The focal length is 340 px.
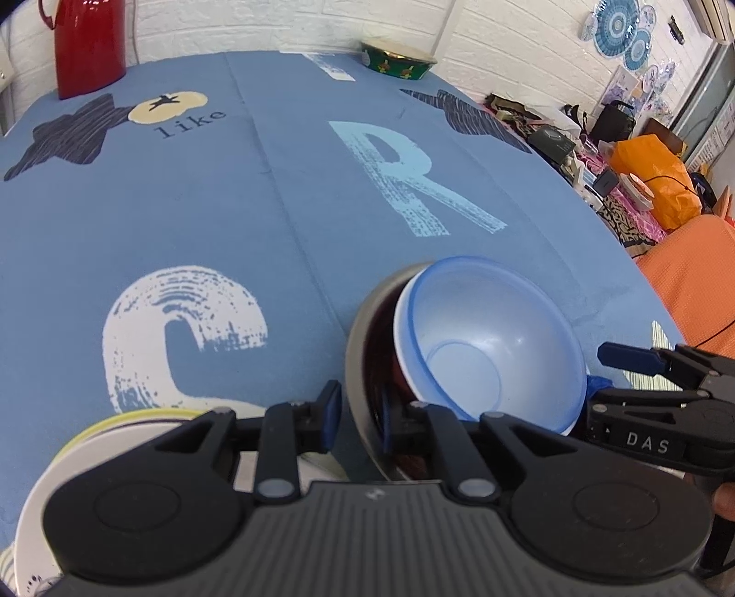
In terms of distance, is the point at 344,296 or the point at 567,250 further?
the point at 567,250

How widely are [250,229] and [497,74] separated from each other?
929mm

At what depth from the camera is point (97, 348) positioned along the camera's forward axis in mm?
146

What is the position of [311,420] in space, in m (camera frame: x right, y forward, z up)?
(-0.021, 0.100, -0.036)

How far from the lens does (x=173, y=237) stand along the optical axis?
0.672 ft

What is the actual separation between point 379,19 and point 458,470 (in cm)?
81.1

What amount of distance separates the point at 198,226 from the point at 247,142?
0.127 m

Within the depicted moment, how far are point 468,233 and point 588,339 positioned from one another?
14.5cm

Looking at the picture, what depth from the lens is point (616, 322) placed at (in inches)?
11.52

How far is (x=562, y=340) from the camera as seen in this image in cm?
17.3

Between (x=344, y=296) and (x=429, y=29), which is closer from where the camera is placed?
(x=344, y=296)

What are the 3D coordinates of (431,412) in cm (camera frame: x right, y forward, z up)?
(1.5, 9.6, -3.1)

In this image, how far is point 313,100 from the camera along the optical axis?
0.385 metres

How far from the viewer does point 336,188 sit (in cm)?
28.0

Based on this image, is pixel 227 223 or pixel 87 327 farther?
pixel 227 223

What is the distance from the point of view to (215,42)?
451mm

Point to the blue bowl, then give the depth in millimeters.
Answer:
[492,340], 195 millimeters

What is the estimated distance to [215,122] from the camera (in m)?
0.303

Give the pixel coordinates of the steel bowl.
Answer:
(356,340)
